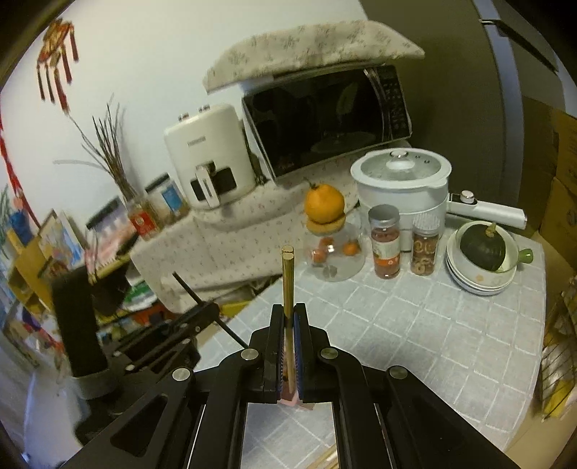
Input: Which one is closer to the lens, the point at (x=214, y=308) or the point at (x=175, y=283), in this image?
Output: point at (x=214, y=308)
Input: What's the depth of the white lidded pot at (x=402, y=180) in this frame (centimeters)? Number only.
Output: 37.7
Input: What distance is the grey tiled counter at (x=414, y=325) from the camera at (centimeters)? Number only.
Output: 33.6
Input: Tell me how far into the scene the point at (x=210, y=250) sits, measured from the camera. Report lengths in centimeters. Number only.
Output: 68.7
